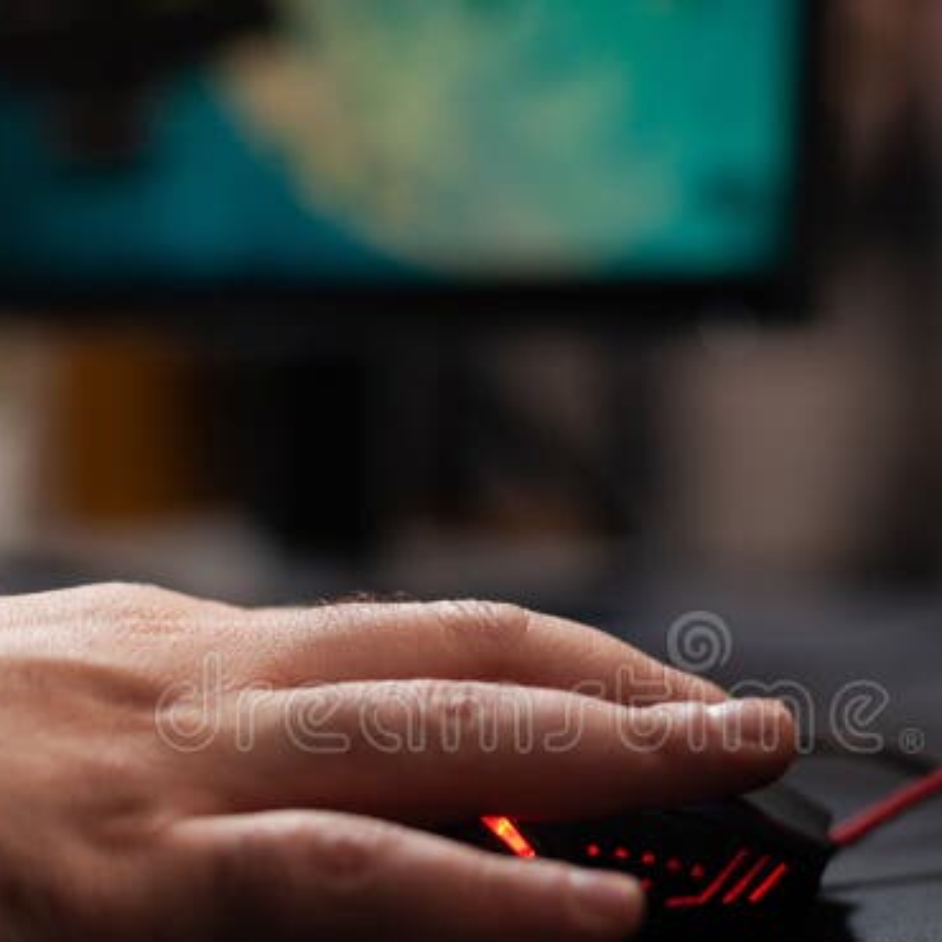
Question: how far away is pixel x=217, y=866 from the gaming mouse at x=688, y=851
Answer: 9.0 cm

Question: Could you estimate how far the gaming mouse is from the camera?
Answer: 58.7 cm

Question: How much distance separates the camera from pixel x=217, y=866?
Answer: 55.0 cm

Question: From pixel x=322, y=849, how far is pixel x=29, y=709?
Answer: 6.6 cm

